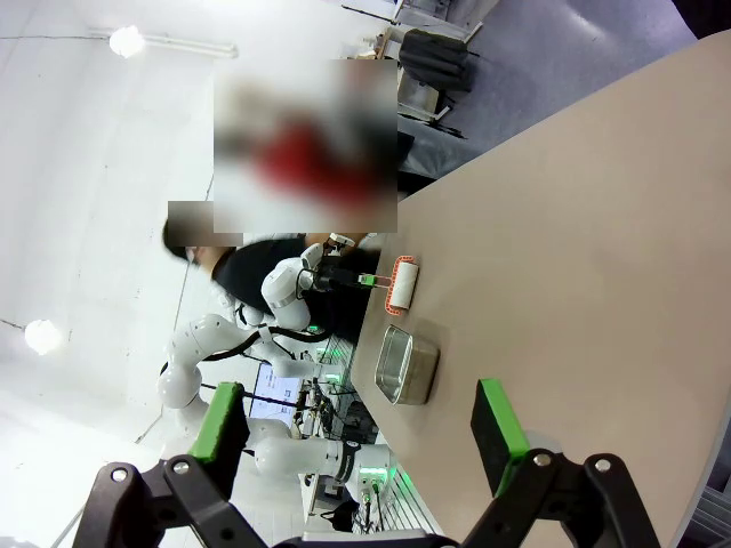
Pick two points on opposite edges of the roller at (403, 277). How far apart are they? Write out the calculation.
True size ~ 13.5 cm
Edge pixels: (395, 314), (409, 256)
Size in the image = sqrt((409 - 395)**2 + (314 - 256)**2) = 60 px
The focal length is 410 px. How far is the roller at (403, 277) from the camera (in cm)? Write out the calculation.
Depth = focal length * true size / size in the image = 410 * 13.5 / 60 = 92.2 cm
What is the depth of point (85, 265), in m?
3.992
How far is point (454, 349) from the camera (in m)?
0.651
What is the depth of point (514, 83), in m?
2.577
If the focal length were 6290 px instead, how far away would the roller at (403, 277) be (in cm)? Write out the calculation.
Depth = focal length * true size / size in the image = 6290 * 13.5 / 60 = 1415.2 cm
